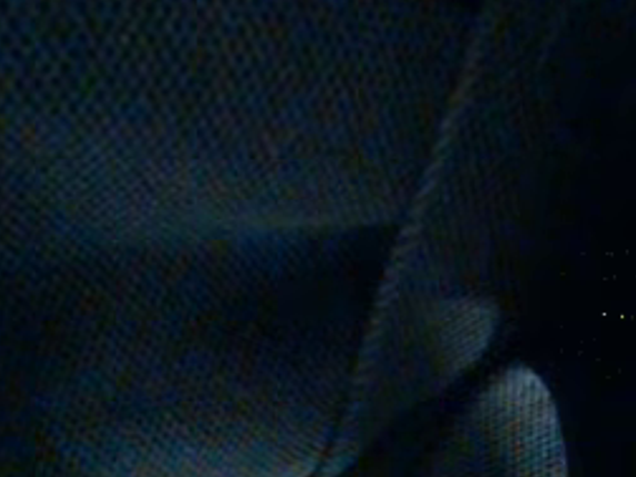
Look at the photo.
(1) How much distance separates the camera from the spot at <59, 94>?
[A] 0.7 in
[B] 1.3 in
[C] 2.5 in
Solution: [C]
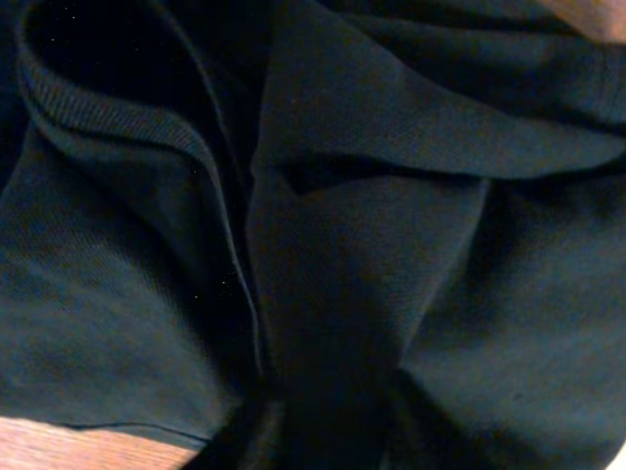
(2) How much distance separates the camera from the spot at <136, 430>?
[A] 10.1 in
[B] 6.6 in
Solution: [B]
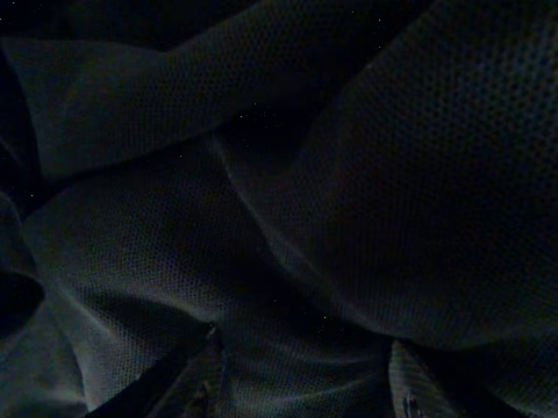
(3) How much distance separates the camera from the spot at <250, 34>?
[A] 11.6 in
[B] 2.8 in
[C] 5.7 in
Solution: [B]
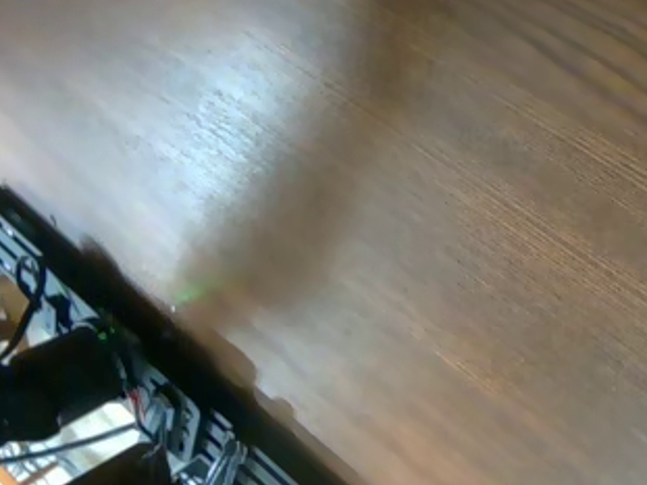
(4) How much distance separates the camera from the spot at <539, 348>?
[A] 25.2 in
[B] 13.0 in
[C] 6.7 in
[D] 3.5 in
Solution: [B]
